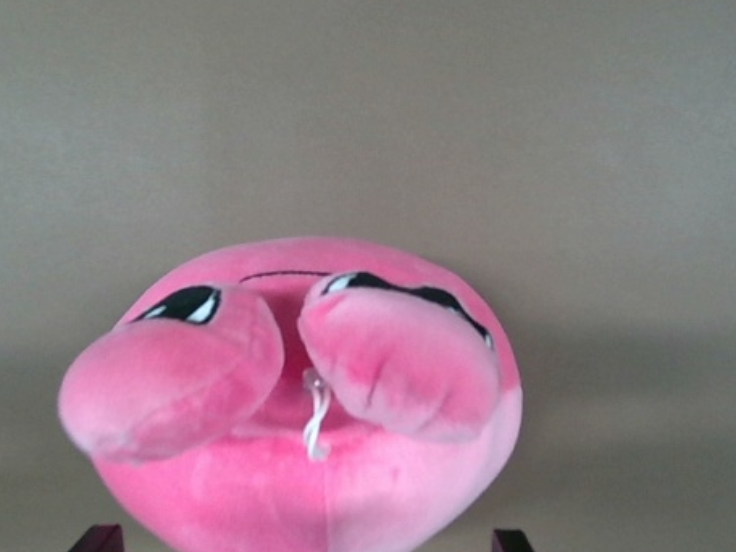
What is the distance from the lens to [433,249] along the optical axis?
0.332 meters

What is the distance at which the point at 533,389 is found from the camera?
1.099 ft

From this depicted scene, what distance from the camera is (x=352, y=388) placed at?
0.502 ft

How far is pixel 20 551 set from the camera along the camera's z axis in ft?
1.129

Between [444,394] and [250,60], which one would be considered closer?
[444,394]

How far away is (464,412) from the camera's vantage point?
14.9 centimetres

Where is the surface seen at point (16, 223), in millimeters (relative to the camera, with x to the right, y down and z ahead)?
(-189, -28, 334)

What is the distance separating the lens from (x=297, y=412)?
175mm

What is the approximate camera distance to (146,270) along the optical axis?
33.4 centimetres

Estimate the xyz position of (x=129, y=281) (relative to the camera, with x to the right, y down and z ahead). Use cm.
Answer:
(-12.8, 0.3, 33.5)

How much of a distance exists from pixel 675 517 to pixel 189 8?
1.233ft

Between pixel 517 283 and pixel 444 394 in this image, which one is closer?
pixel 444 394

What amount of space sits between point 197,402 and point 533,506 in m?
0.251

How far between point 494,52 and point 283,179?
0.126 meters

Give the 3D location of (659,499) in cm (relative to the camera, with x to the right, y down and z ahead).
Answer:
(16.0, 12.3, 33.7)

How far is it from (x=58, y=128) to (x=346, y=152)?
153 mm

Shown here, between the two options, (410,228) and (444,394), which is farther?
(410,228)

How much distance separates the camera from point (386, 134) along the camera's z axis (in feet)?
1.078

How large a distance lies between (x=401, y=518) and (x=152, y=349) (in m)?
0.105

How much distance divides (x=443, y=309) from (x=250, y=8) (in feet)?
0.750

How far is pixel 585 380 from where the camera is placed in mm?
334
